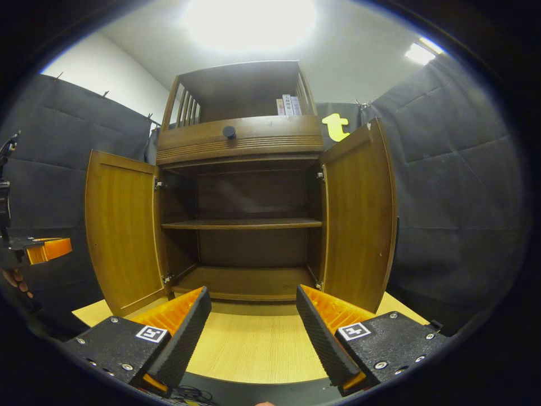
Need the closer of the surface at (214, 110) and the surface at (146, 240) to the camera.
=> The surface at (146, 240).
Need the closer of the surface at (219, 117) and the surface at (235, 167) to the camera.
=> The surface at (235, 167).
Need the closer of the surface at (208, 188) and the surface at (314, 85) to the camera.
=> The surface at (208, 188).
